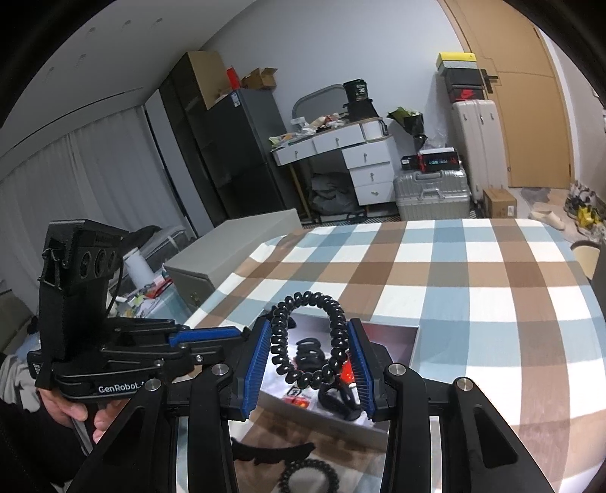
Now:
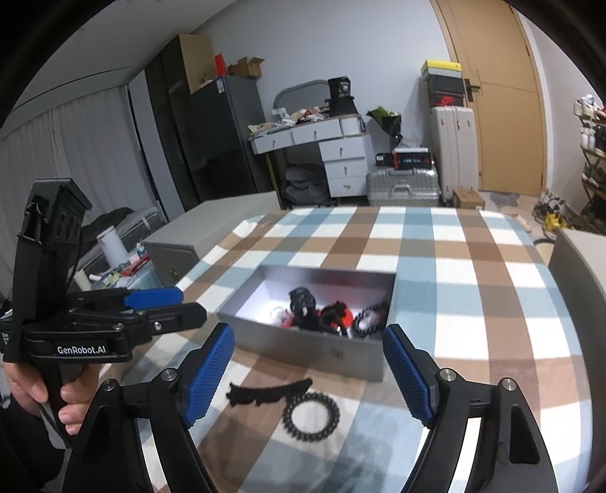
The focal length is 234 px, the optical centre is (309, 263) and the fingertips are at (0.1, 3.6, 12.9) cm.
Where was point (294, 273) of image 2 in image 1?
[305, 321]
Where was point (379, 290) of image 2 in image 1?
[398, 345]
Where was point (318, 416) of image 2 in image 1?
[316, 485]
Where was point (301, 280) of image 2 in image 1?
[312, 327]
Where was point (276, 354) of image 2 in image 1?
[281, 411]
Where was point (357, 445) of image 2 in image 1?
out of view
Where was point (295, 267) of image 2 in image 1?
[307, 315]
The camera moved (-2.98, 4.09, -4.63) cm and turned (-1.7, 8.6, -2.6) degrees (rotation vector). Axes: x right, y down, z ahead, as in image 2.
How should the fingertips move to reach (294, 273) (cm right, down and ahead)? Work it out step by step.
In image 1: (305, 321)
Lens distortion: small
Corrected for the turn = (305, 321) rotated by (1.7, -8.6, 2.6) degrees = (267, 313)
Disparity in y = 313 − 273 = 40 px
Pixels from centre = 313 − 263 = 50 px
Depth = (focal length × move down − pixels from centre × move ahead) ÷ disparity = (234 × 4.09 − 50 × (-4.63)) ÷ 40 = (957.06 − (-231.5)) ÷ 40 = 1188.56 ÷ 40 = 29.7 cm
Right of the camera = (x − centre x) × depth ÷ focal length = (294 − 309) × 29.7 ÷ 234 = -1.9 cm
Down from the camera = (y − centre y) × depth ÷ focal length = (273 − 263) × 29.7 ÷ 234 = 1.3 cm
From the fingertips = (right, down, depth) − fingertips = (-1.9, 1.3, 29.7) − (0.1, 3.6, 12.9) = (-2.0, -2.3, 16.8) cm
If I closed now, would that point be between the fingertips? no
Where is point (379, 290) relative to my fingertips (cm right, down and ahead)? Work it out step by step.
In image 1: (398, 345)
Lens distortion: too large to triangulate
Depth ≈ 25.3 cm
Right of the camera ≈ 7.8 cm
Down from the camera ≈ 3.0 cm
From the fingertips = (right, down, depth) − fingertips = (7.8, 3.0, 25.3) − (0.1, 3.6, 12.9) = (7.7, -0.6, 12.4) cm
If I closed now, would that point be between the fingertips? no
